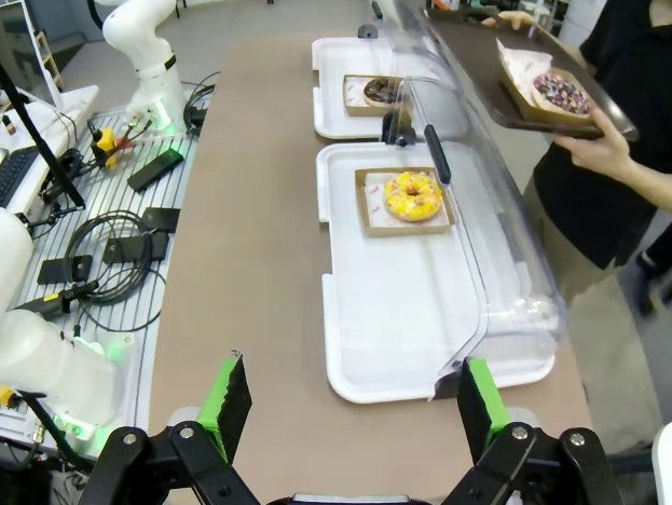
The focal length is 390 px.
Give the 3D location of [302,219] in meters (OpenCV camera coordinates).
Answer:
(-0.054, -0.053, 0.628)

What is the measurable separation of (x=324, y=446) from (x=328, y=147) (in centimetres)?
49.4

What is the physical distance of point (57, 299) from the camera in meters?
0.65

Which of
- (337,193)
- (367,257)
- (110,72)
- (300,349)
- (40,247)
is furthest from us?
(110,72)

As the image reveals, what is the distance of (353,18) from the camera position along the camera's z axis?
309.6cm

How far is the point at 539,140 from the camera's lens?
2.18 metres

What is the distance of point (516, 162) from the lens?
2.04m

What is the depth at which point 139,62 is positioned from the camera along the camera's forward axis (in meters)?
0.83

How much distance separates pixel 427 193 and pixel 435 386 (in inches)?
12.26

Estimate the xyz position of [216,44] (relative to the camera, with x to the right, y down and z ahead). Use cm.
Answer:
(-99.2, -173.1, 284.1)

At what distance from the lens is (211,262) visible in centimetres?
58.2

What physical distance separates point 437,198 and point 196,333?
419 mm

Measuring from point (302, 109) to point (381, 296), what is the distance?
47.8 cm

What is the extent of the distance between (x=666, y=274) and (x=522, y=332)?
81.90 inches

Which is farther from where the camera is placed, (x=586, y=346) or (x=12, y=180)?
(x=586, y=346)

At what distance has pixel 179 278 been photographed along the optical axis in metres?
0.57

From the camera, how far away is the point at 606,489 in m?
0.06

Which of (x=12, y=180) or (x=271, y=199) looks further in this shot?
(x=12, y=180)

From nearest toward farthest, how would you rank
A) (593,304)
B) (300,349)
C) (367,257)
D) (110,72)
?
(300,349) < (367,257) < (593,304) < (110,72)

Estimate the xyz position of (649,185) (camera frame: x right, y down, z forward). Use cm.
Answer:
(45.2, -10.0, 42.9)

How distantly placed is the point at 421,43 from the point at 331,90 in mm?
256

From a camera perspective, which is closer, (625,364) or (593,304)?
(625,364)

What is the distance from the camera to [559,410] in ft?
1.43
